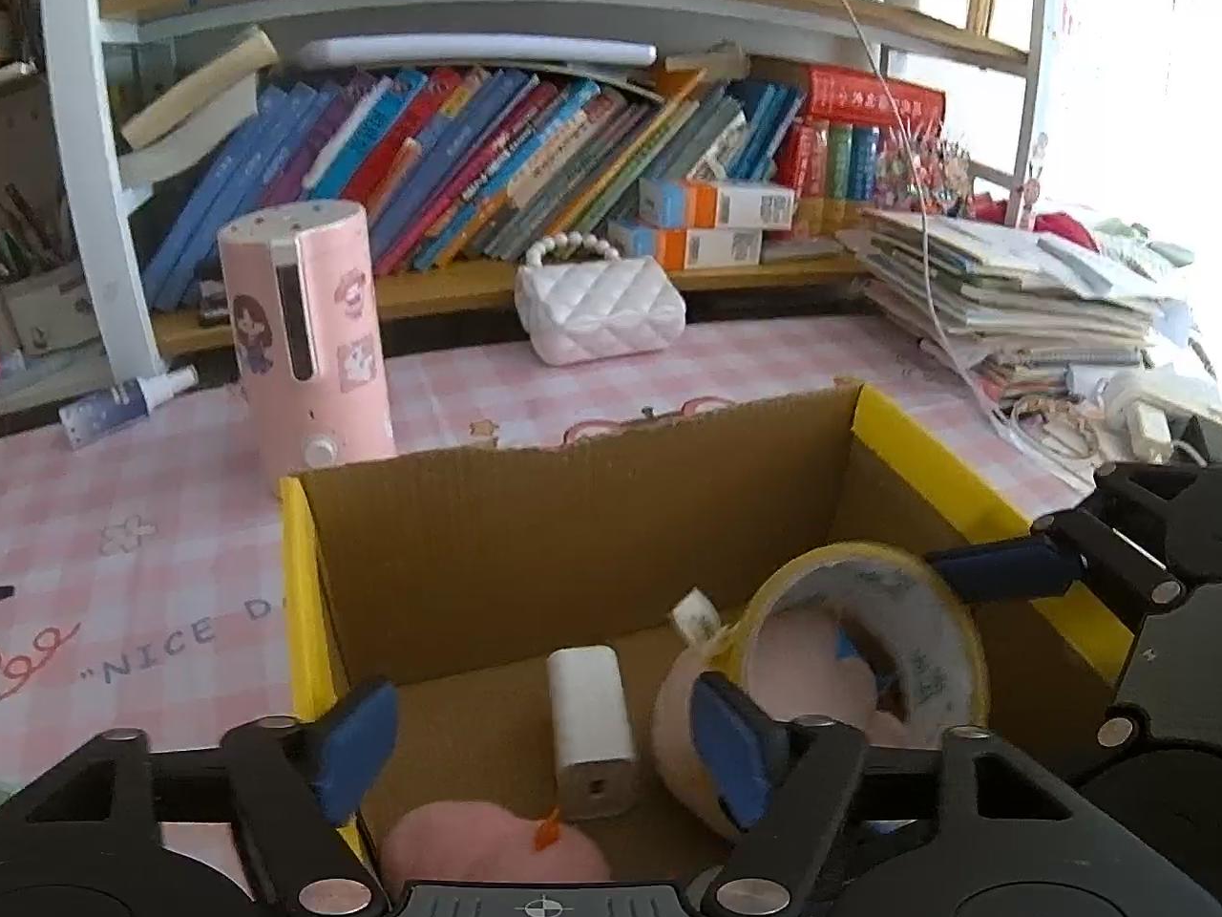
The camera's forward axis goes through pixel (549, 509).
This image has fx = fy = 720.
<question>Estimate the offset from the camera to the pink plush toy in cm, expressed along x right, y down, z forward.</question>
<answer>(-1.6, 9.6, 19.1)</answer>
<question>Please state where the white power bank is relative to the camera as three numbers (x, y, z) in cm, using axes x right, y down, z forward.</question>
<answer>(1.4, 7.3, 23.4)</answer>
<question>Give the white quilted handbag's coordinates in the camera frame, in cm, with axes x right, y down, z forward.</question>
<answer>(4.1, -15.4, 52.4)</answer>
